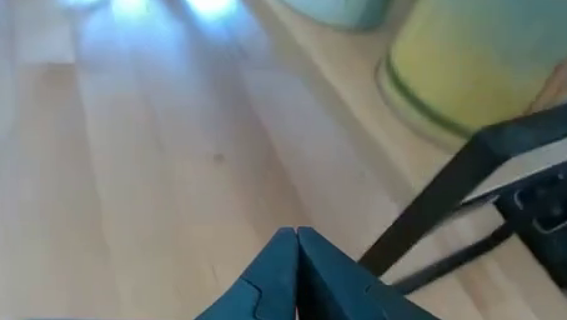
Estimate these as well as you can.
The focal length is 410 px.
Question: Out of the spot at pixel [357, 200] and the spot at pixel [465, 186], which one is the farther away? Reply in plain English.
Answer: The spot at pixel [357, 200], it's more distant.

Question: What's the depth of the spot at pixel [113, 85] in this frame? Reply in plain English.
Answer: Around 33.3 centimeters.

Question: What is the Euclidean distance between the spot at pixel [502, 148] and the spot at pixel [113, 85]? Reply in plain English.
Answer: That's roughly 30.6 centimeters.

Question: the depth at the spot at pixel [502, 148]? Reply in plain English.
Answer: Estimated at 11.2 centimeters.

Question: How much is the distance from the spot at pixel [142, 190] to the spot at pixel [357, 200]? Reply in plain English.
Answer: I get 17.0 centimeters.

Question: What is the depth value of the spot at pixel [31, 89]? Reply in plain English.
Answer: It's 30.3 centimeters away.

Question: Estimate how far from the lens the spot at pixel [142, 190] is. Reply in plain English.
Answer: Roughly 27.6 centimeters.

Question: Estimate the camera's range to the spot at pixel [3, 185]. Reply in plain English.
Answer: The depth is 24.5 centimeters.

